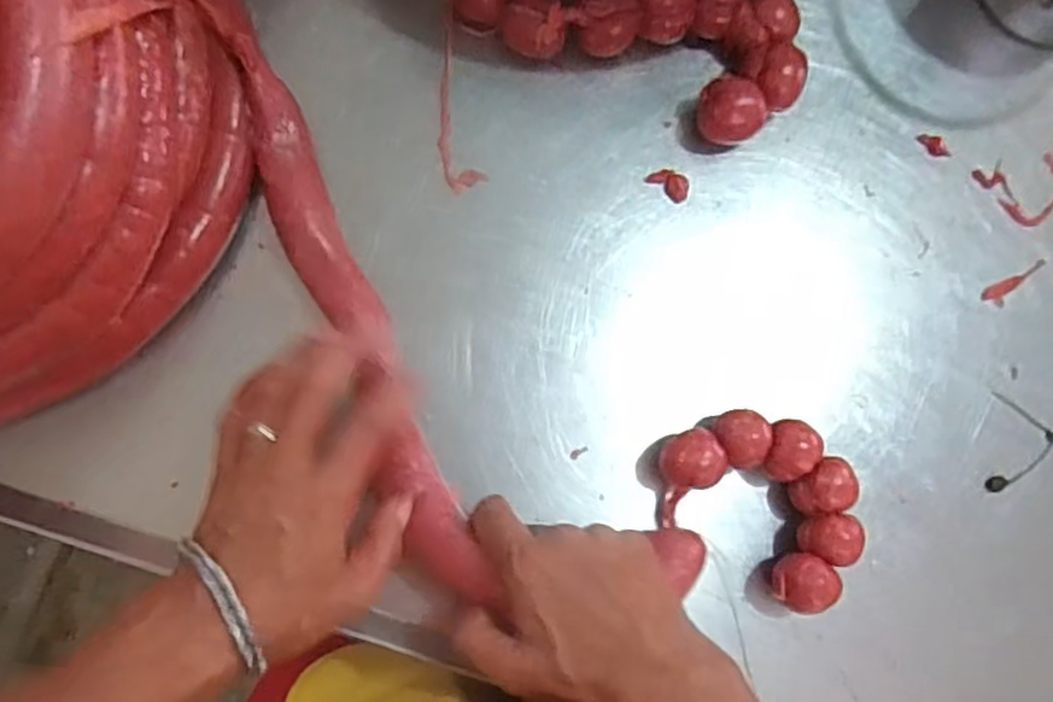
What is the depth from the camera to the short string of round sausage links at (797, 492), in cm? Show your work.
Edge pixels: (651, 533), (866, 533)
Real size across the line of sight: about 12.5 cm
Size in pixels = 866 - 651 = 215 px
Focal length: about 780 px
Distance from the camera = focal length * real size / size in pixels = 780 * 12.5 / 215 = 45.3 cm
